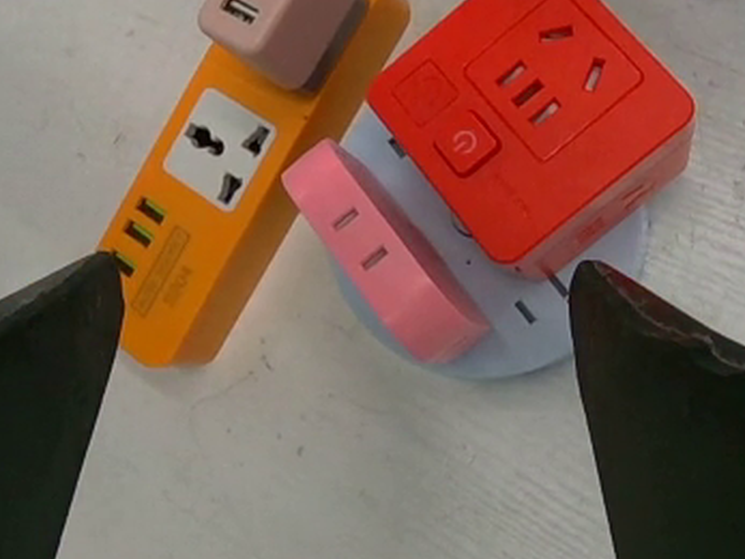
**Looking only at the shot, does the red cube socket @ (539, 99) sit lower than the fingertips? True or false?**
False.

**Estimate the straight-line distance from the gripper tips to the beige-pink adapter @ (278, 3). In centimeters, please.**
Around 11.6 cm, I'd say.

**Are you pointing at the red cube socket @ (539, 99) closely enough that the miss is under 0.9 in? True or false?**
False.

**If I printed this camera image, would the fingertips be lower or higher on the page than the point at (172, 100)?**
The fingertips are lower in the camera image.

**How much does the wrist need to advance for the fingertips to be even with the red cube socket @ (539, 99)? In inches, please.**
It's 2.4 in.

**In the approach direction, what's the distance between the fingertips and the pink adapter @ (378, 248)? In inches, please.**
About 1.5 in.

